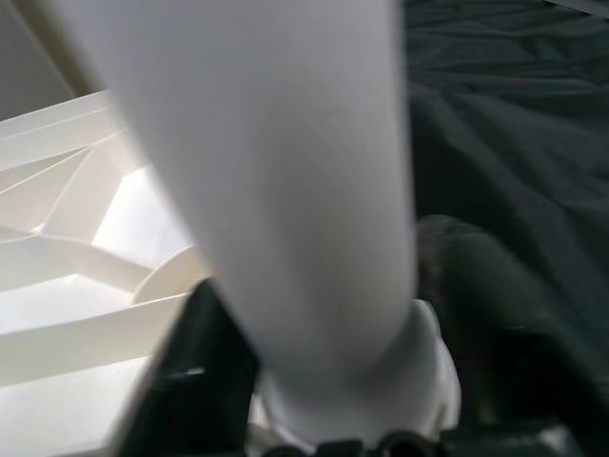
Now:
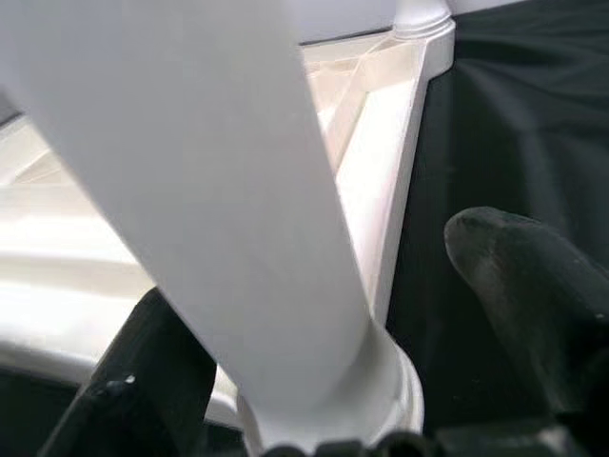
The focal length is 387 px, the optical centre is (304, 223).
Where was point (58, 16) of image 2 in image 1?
out of view
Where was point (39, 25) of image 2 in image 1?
out of view
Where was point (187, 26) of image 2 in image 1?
out of view
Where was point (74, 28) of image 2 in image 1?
out of view
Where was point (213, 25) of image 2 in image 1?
out of view
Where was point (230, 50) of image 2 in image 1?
out of view
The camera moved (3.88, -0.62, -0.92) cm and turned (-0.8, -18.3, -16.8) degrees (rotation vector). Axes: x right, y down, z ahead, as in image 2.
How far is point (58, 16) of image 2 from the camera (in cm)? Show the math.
Match in image 1: out of view, so can't triangulate
Estimated depth ≈ 4.5 cm
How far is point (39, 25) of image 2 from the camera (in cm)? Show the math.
Match in image 1: out of view, so can't triangulate
Estimated depth ≈ 4.6 cm
